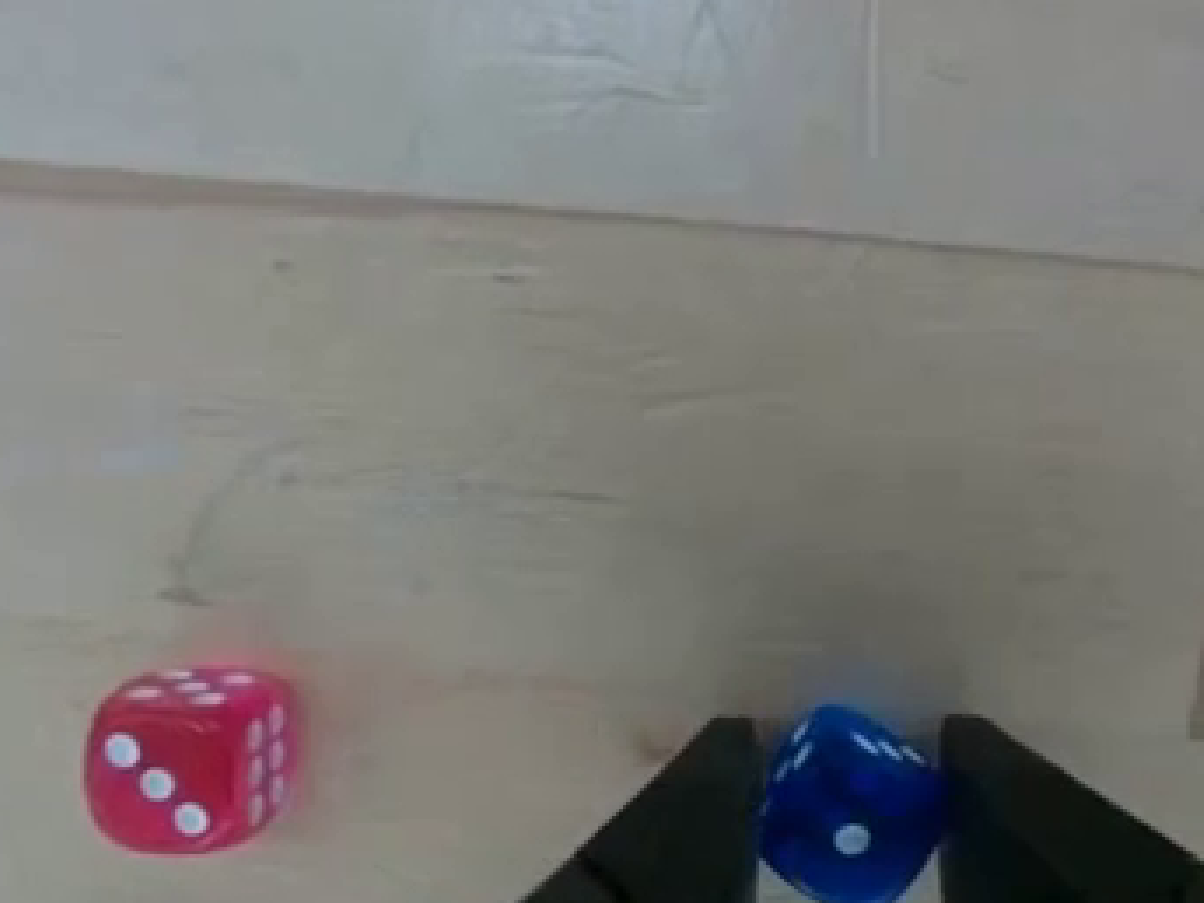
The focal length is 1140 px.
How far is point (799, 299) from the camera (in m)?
0.102
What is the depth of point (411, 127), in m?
0.100
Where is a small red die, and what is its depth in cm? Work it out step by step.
Pixel: (197, 726)
Endpoints: (192, 670), (192, 852)
Size in the image = 852 − 670 = 182 px
Real size ≈ 1.7 cm
Depth = focal length × real size ÷ size in the image = 1140 × 1.7 ÷ 182 = 10.6 cm
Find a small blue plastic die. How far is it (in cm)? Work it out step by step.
Pixel: (859, 792)
Endpoints: (773, 762), (925, 863)
Size in the image = √((925 − 773)² + (863 − 762)²) = 182 px
Real size ≈ 1.6 cm
Depth = focal length × real size ÷ size in the image = 1140 × 1.6 ÷ 182 = 10.0 cm
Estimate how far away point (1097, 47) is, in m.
0.097
